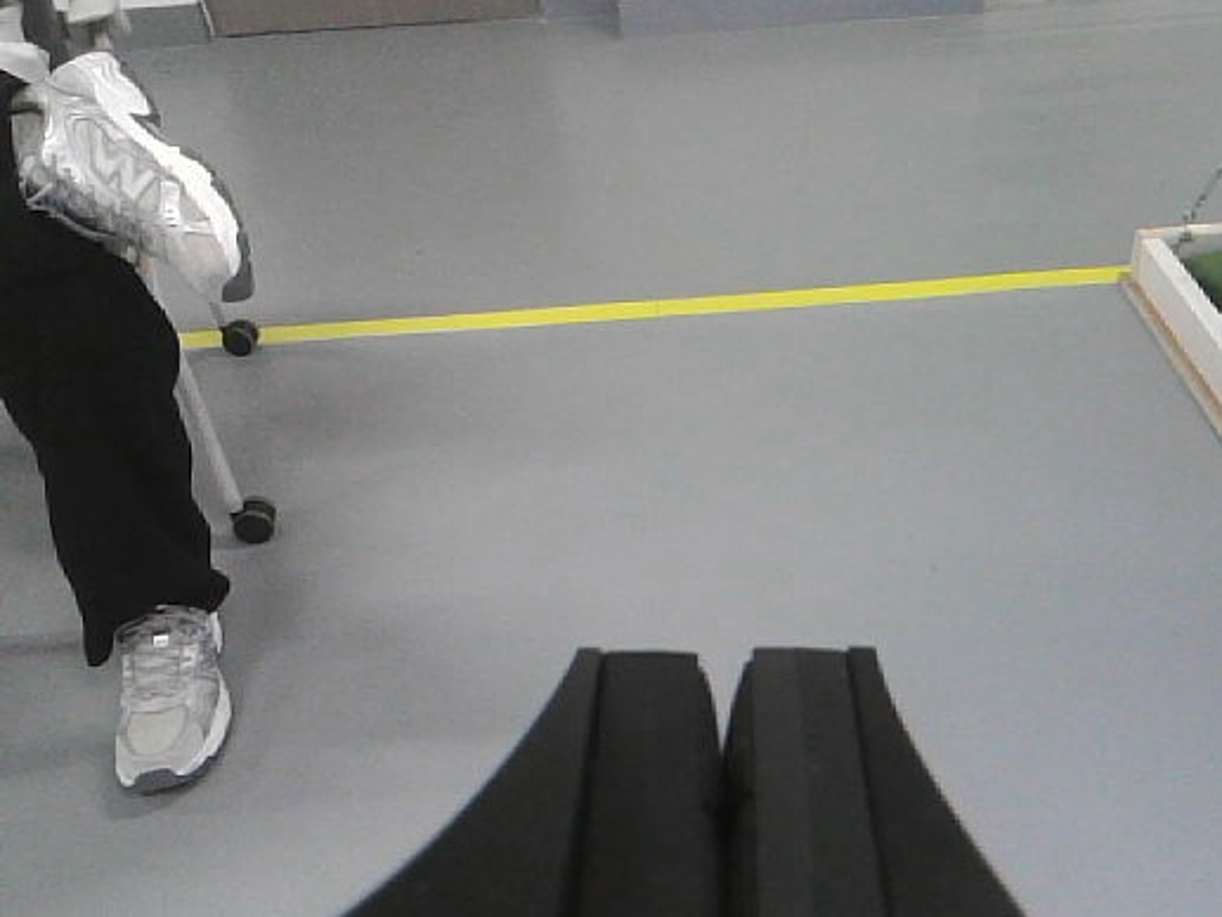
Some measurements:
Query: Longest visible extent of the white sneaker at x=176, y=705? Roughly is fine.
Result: 186 mm.
